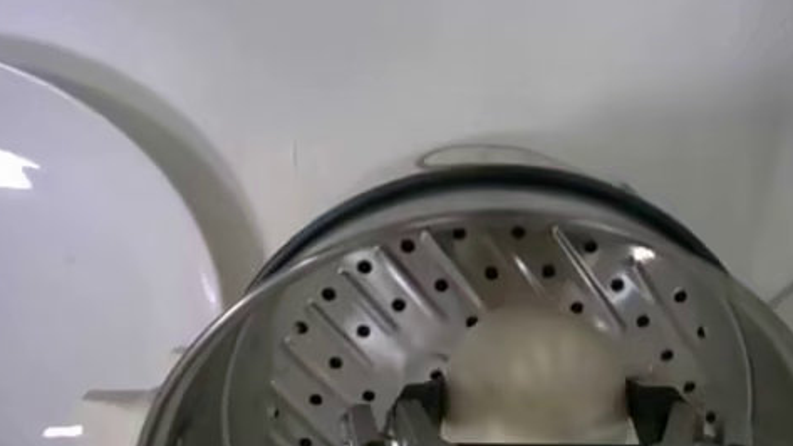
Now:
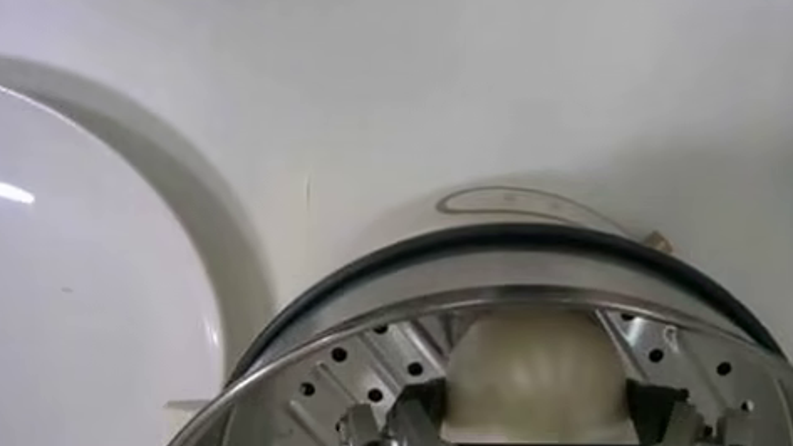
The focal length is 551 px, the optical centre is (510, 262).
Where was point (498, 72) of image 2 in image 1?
[470, 37]
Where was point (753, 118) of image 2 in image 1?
[714, 73]
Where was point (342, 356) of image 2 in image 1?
[331, 295]
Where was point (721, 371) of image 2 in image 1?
[678, 299]
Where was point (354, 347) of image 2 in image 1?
[341, 287]
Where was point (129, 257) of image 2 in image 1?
[129, 224]
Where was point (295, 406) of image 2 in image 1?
[291, 344]
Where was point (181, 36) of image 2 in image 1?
[167, 10]
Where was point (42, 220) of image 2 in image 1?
[44, 192]
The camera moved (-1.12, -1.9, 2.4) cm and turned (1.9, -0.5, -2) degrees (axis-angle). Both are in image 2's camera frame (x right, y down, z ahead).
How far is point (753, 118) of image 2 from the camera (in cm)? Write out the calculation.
Match in image 1: (714, 73)
Lens distortion: small
Corrected for the turn = (714, 73) rotated by (-1.9, 0.5, 2) degrees = (723, 100)
Shift in x = 723 − 753 = -30 px
Pixels from centre = 723 − 510 = 213 px
Depth = (focal length × move right − pixels from centre × move ahead) ÷ shift = (551 × (-1.12) − 213 × 2.4) ÷ (-30) = (-617.12 − 511.2) ÷ (-30) = -1128.32 ÷ (-30) = 37.6 cm
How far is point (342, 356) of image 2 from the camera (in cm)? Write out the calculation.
Match in image 1: (331, 295)
Lens distortion: small
Corrected for the turn = (331, 295) rotated by (-1.9, 0.5, 2) degrees = (335, 307)
Shift in y = 307 − 356 = -49 px
Pixels from centre = 307 − 262 = 45 px
Depth = (focal length × move down − pixels from centre × move ahead) ÷ shift = (551 × (-1.9) − 45 × 2.4) ÷ (-49) = (-1046.9 − 108) ÷ (-49) = -1154.9 ÷ (-49) = 23.6 cm
